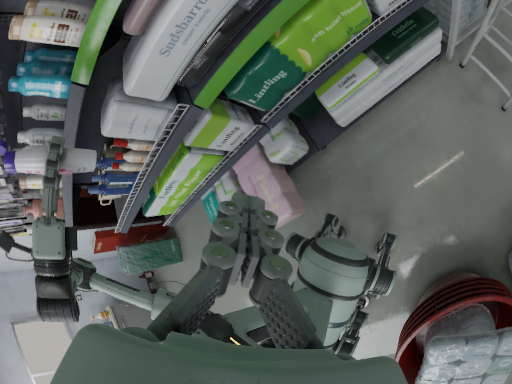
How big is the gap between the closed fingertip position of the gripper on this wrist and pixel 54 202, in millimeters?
273

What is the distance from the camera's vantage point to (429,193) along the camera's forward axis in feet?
2.710

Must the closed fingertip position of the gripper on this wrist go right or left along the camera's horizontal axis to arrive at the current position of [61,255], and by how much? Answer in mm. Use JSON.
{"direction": "left", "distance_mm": 254}

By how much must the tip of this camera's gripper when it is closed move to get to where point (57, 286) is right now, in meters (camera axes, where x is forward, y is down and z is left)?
(0.039, 0.113, 0.268)

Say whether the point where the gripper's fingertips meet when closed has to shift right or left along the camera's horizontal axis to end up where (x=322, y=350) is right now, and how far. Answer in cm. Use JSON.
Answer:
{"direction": "right", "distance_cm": 2.5}

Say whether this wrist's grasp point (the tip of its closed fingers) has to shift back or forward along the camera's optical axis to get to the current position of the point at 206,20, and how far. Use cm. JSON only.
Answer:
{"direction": "forward", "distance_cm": 16.7}

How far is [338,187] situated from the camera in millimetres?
1150

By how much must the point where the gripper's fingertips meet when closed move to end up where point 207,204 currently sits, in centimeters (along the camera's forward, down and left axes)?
(123.9, 6.4, 31.1)

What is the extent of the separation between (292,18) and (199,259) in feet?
6.772

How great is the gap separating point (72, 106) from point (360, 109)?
1037mm

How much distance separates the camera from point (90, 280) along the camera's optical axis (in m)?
0.443

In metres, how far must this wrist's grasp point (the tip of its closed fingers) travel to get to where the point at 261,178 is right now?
0.953

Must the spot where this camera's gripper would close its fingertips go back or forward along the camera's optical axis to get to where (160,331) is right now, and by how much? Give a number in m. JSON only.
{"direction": "back", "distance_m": 0.096}

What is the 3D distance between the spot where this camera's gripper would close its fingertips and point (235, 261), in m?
0.055

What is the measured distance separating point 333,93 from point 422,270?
98.4 cm

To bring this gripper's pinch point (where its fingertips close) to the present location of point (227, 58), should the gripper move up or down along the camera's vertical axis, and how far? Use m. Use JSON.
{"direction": "up", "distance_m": 0.324}

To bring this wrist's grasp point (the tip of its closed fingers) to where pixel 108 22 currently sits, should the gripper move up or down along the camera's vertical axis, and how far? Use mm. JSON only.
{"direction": "up", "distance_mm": 297}

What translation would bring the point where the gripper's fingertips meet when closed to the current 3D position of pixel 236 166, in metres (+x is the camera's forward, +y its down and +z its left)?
(1.053, -0.162, 0.102)

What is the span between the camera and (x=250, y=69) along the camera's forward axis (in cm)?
52.5

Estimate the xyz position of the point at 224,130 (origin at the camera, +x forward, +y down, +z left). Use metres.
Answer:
(0.704, -0.208, 0.107)
